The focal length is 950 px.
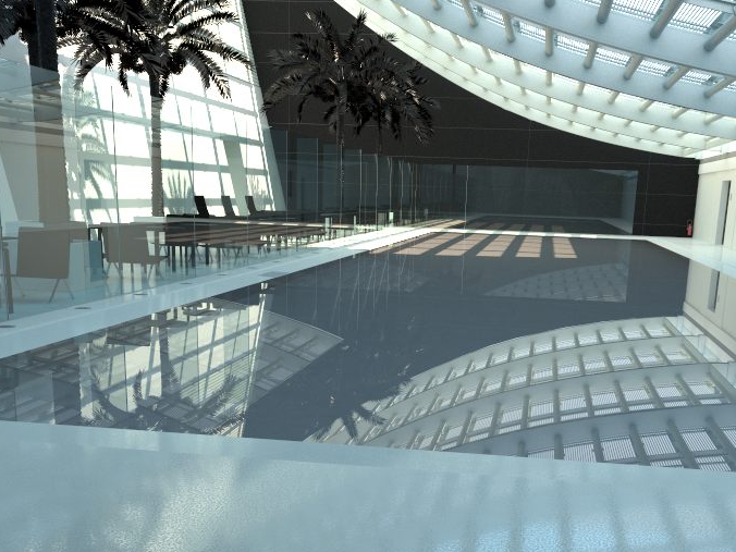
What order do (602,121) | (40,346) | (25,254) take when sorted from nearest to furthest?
1. (40,346)
2. (25,254)
3. (602,121)

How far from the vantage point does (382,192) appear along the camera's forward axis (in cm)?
3372

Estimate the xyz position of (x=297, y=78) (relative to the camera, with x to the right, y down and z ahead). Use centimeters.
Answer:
(-213, -590, 3100)

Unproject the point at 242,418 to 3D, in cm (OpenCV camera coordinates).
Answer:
(-85, 96, 641)

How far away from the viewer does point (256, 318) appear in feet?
37.9

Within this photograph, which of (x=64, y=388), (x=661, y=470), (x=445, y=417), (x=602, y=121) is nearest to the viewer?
(x=661, y=470)

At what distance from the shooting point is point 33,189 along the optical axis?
11.0 m

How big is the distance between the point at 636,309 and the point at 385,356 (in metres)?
5.91

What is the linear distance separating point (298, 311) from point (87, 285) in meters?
2.64

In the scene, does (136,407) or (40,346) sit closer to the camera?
(136,407)

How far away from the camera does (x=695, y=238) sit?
132 ft

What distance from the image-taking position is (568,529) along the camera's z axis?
4.19 meters

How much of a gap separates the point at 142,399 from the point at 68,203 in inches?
215

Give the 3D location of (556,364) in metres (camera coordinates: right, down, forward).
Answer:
(1.78, 0.82, 8.91)

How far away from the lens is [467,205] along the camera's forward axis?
41741 millimetres

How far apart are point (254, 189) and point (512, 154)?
25179mm

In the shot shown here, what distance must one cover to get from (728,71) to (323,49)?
16502 mm

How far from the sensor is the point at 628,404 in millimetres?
7183

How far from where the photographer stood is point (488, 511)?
4434 mm

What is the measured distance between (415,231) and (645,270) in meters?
18.0

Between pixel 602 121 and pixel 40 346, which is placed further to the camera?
pixel 602 121

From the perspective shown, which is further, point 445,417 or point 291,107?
point 291,107

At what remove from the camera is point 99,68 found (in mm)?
28307
